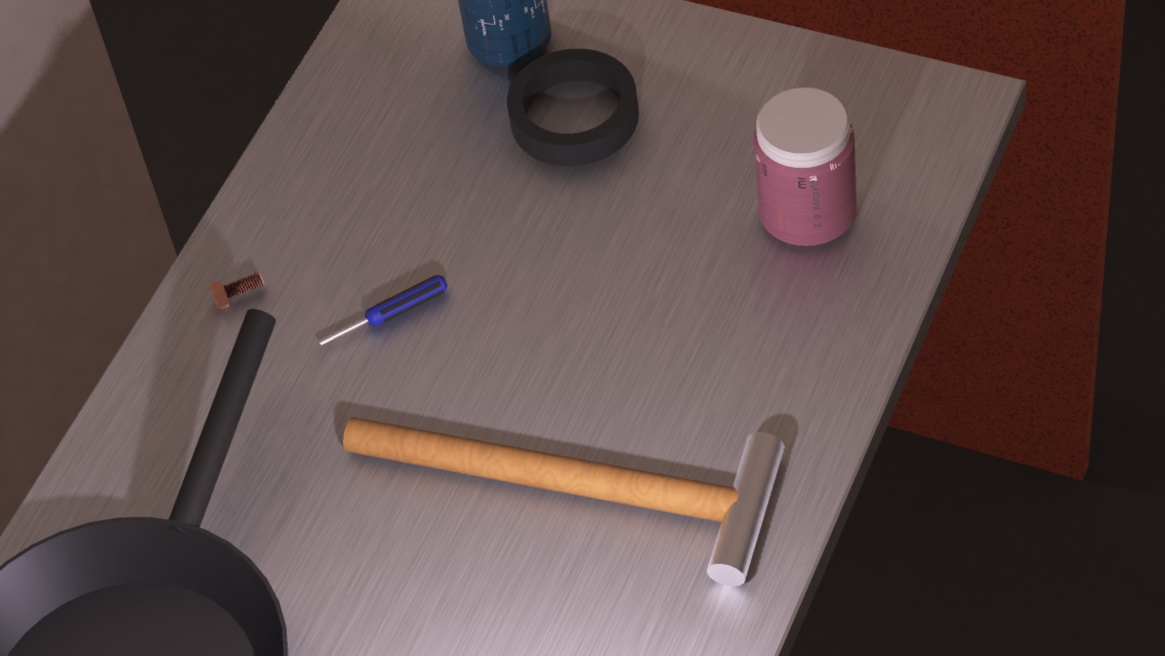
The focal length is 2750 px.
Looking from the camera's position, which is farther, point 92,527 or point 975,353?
point 975,353

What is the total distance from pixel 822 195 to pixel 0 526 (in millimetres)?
1035

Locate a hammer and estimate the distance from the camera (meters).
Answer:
[600, 481], 1.890 meters

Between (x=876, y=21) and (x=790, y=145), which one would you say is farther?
(x=876, y=21)

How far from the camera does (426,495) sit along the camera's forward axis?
6.321 feet

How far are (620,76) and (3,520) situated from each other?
0.880m

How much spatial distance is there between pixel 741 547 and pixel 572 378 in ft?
0.673

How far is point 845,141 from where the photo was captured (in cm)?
195.9

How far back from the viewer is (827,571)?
113.83 inches

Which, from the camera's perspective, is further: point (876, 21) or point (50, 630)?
point (876, 21)

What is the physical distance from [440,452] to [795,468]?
0.247 metres

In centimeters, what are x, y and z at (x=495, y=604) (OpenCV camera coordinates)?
(-5.9, 18.7, 186.6)

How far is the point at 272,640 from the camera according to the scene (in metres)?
1.831

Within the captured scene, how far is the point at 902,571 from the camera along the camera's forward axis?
2.882 meters

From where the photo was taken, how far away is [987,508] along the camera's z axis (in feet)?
9.577

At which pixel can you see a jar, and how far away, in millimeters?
(805, 167), 1956 millimeters

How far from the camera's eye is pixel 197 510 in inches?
74.25

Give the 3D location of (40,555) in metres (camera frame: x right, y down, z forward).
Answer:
(-0.370, 0.155, 1.881)

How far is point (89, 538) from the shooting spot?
6.192 ft
